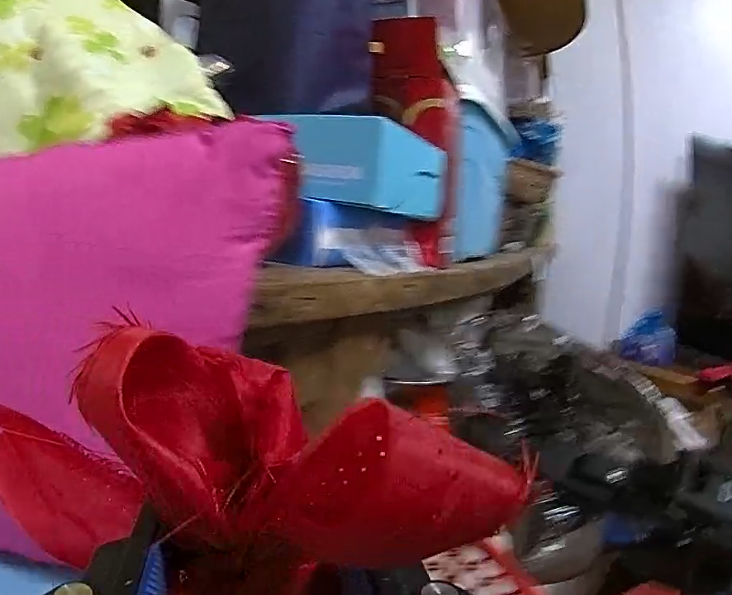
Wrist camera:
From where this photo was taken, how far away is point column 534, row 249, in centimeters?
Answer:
Estimated at 181.3 cm.
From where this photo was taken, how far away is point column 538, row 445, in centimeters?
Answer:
Estimated at 18.3 cm.
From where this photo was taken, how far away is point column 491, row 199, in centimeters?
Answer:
Estimated at 118.3 cm.
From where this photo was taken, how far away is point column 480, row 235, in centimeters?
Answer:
Estimated at 114.6 cm.
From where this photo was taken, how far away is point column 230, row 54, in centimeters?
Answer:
Estimated at 65.9 cm.
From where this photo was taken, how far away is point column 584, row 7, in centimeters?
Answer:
Estimated at 109.5 cm.
